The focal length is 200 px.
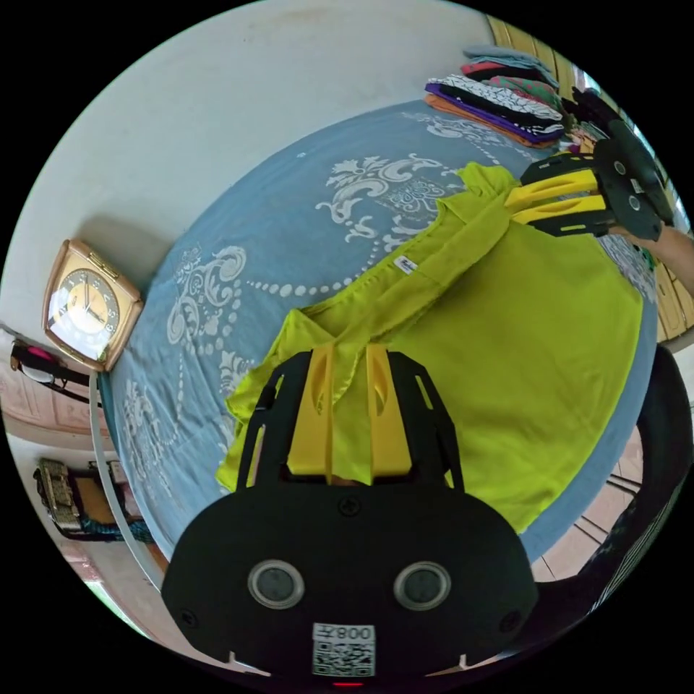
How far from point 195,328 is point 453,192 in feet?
2.207

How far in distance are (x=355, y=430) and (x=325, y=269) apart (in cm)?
27.4

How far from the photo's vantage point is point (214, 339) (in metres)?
0.394

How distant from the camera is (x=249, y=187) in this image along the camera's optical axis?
521mm

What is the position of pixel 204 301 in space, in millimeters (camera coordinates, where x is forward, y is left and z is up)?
(437, 378, 134)

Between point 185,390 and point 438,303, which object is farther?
point 185,390

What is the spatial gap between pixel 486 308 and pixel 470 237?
0.121 metres

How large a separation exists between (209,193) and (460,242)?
2.987 ft

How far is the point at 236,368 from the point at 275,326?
115mm

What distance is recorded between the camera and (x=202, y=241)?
51.5 centimetres

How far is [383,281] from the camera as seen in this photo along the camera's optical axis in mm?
305

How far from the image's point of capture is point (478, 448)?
0.722ft

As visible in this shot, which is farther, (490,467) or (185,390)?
(185,390)

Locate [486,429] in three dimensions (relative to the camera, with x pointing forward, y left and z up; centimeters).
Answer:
(22.3, -18.1, -10.1)

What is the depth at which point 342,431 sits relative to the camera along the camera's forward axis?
272 millimetres

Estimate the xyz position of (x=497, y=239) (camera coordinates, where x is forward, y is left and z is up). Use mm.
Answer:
(253, -246, 188)

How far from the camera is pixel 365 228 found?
1.132ft

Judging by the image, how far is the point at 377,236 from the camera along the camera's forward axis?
333 millimetres

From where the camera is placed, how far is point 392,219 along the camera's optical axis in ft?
1.095

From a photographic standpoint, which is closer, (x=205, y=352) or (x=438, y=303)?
(x=438, y=303)

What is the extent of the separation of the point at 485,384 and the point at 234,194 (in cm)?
92.2
